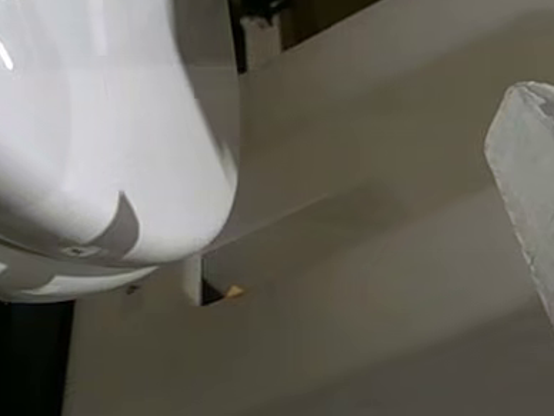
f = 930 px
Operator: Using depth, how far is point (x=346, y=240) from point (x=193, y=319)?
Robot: around 2.2 in
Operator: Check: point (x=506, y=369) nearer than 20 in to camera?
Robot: yes
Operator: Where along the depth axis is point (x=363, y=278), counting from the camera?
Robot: around 10.9 in
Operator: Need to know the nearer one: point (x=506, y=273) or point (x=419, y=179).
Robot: point (x=506, y=273)
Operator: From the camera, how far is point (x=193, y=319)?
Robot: around 12.0 in
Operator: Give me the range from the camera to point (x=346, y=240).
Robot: around 12.0 in
